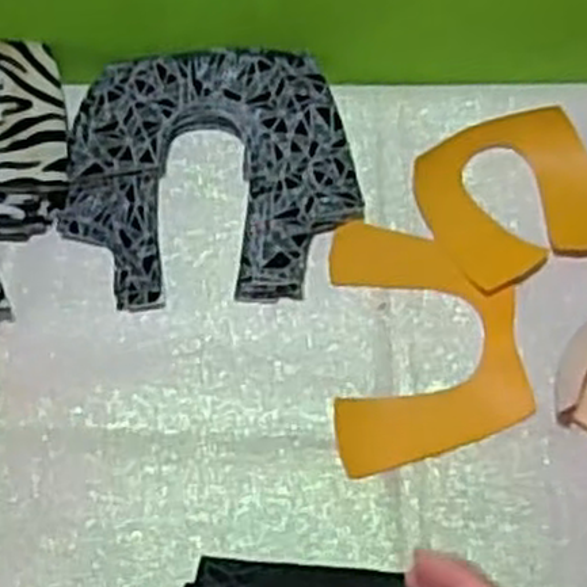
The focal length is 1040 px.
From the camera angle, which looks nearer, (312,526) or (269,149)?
(312,526)

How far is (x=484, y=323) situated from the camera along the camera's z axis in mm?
678

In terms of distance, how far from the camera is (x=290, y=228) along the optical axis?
0.676 metres

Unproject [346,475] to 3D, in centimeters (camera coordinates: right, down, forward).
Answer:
(3.2, 10.9, 62.3)

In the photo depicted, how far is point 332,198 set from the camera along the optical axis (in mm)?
695

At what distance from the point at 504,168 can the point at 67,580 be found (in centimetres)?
40.0

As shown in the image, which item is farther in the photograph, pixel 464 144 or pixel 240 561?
pixel 464 144

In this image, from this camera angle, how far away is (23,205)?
2.278ft

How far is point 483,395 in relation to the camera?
0.652 meters

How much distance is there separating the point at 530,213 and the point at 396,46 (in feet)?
0.507

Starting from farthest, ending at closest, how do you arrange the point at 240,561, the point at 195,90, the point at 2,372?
the point at 195,90
the point at 2,372
the point at 240,561

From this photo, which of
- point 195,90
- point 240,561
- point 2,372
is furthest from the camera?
point 195,90

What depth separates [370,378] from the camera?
668mm

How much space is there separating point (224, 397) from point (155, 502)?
0.080m

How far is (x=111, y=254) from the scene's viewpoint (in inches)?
27.39

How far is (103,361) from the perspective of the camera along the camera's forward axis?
66.1 cm

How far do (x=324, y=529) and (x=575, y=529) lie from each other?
0.147m

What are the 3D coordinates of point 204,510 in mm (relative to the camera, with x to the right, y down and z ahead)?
(-54, 130, 615)

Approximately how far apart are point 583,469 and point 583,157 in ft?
0.723

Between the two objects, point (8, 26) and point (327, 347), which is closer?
point (327, 347)

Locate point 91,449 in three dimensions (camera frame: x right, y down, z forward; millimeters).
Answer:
(-124, 96, 631)

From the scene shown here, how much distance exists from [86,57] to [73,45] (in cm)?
1.4

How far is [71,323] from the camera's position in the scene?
2.214 feet
